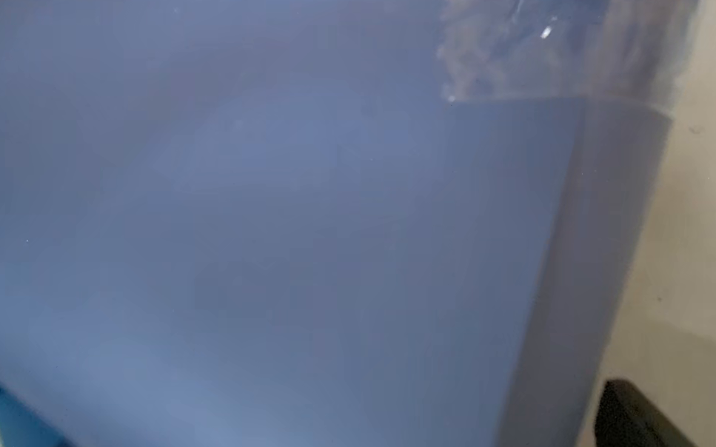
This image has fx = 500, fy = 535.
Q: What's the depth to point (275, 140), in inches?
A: approx. 2.9 inches
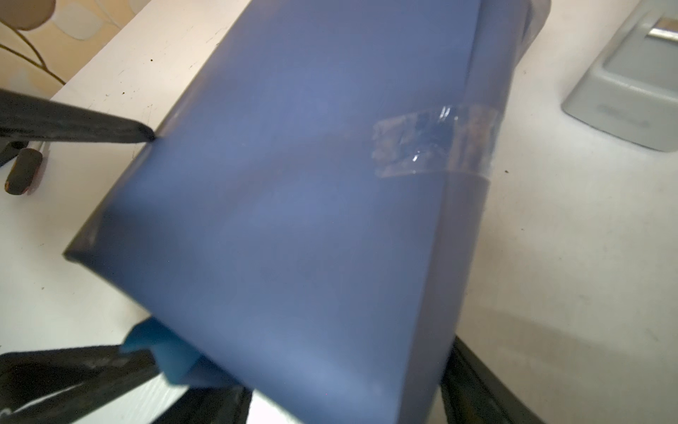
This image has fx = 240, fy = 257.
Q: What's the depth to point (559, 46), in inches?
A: approx. 6.2 inches
